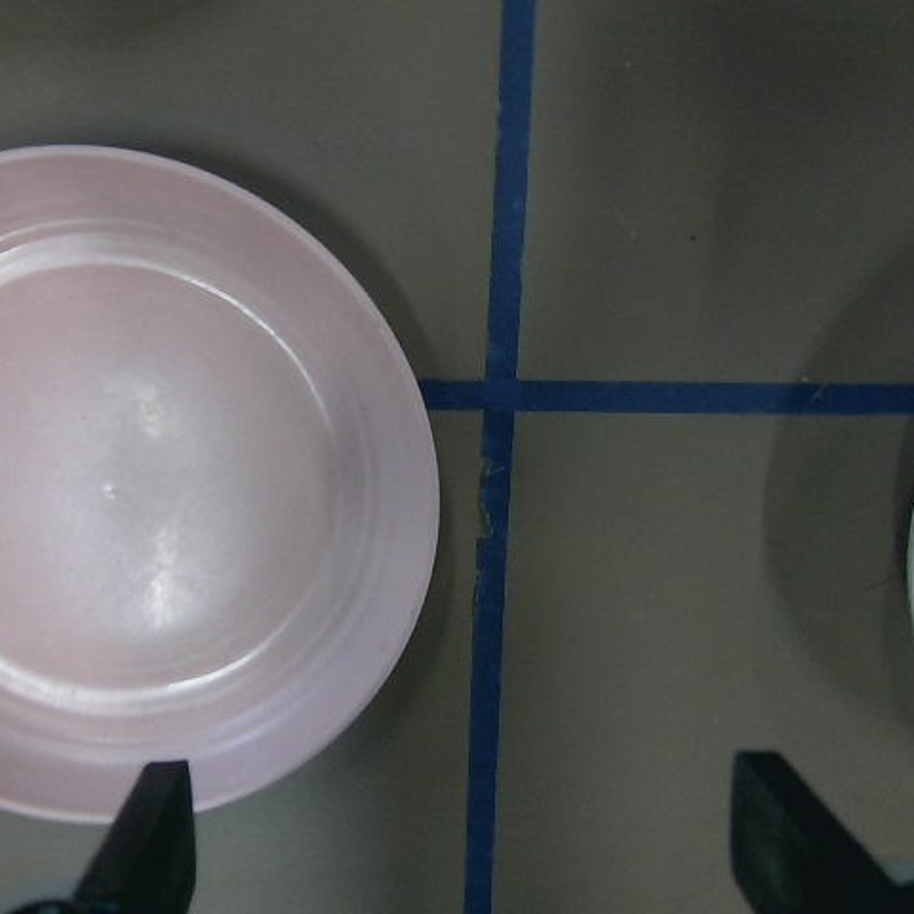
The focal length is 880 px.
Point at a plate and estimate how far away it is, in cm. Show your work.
Location: (105, 486)
Endpoints: (105, 149), (105, 819)
Apparent size = 819 - 149 = 670 px
Actual size: about 20.4 cm
Depth = focal length * actual size / apparent size = 880 * 20.4 / 670 = 26.8 cm
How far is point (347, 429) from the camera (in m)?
0.272
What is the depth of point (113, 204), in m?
0.249
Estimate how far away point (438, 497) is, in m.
0.279
